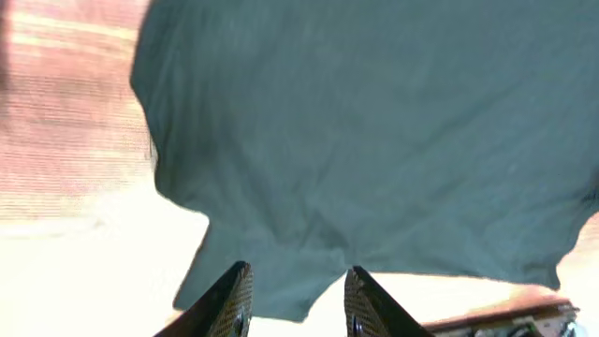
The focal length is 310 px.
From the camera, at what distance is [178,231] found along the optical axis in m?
0.30

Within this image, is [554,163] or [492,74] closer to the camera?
[492,74]

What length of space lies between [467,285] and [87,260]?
50.0cm

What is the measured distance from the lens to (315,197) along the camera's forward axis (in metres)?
0.33

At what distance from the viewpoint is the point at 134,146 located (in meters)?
0.26

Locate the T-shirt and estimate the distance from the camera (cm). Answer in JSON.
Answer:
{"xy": [374, 140], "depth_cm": 32.0}

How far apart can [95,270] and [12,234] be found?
0.07 metres

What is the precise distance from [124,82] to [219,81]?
0.239 ft

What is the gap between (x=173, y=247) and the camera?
11.85 inches

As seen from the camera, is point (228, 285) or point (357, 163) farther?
point (357, 163)

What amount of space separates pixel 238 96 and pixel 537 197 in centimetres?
44.2

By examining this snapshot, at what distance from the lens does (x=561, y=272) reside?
52.7 centimetres

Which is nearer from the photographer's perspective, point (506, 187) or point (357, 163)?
point (357, 163)

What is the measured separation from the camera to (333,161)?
31.5 cm

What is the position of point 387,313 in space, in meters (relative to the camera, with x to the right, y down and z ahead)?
(0.018, 0.030, 0.063)

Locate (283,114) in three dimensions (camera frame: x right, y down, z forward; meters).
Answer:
(-0.017, -0.051, 0.282)

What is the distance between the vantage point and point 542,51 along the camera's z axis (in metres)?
0.34

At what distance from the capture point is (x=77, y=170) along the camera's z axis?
250 millimetres
